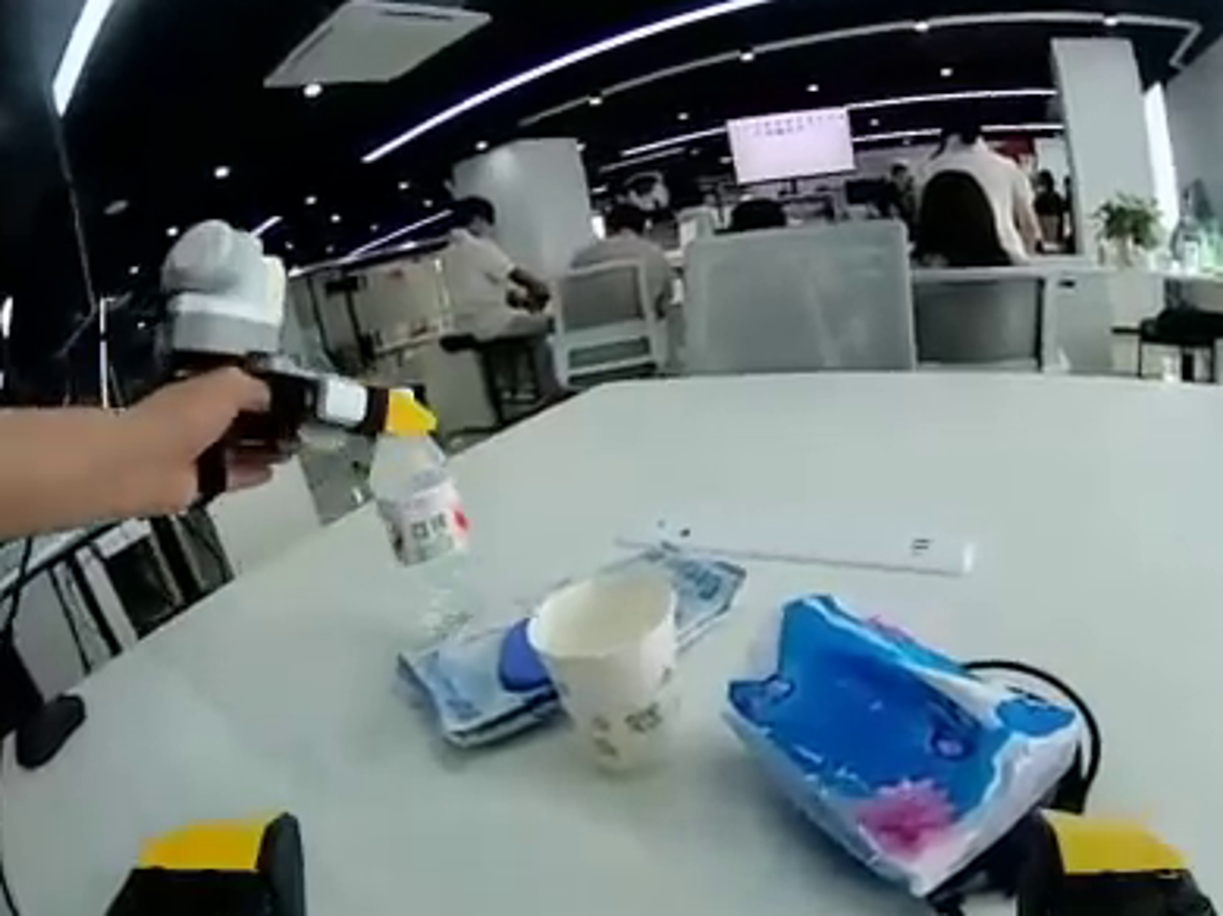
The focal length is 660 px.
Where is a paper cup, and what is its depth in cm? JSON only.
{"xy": [628, 707], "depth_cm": 31.0}
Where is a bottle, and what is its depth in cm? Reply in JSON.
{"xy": [412, 484], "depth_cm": 42.1}
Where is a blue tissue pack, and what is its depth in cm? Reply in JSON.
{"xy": [914, 760], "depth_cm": 23.3}
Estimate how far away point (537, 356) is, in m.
3.997
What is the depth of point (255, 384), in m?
0.302
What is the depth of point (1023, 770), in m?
0.201
